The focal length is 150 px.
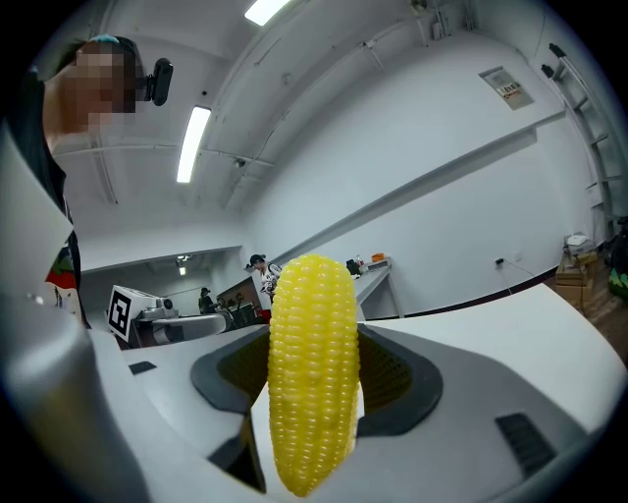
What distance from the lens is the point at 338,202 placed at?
1.864m

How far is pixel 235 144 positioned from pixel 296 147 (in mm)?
1067

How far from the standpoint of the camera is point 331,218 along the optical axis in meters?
1.967

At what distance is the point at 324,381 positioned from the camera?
6.7 centimetres

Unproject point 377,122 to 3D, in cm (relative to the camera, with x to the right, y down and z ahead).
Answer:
(74.7, -152.3, 134.8)

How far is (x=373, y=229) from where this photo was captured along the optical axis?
1740 millimetres

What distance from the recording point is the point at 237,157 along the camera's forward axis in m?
2.040

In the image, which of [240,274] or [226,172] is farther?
[240,274]

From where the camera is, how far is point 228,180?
2717 mm

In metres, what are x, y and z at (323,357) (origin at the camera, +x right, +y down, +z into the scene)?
(0.005, 0.058, 0.071)

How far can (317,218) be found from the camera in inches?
82.74

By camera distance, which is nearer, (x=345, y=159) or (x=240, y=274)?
(x=345, y=159)

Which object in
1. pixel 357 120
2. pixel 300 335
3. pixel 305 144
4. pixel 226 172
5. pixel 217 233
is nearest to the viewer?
pixel 300 335

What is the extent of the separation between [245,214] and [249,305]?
236.7 centimetres

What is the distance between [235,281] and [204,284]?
2448mm

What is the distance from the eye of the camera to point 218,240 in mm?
2920

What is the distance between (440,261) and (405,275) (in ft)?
1.369
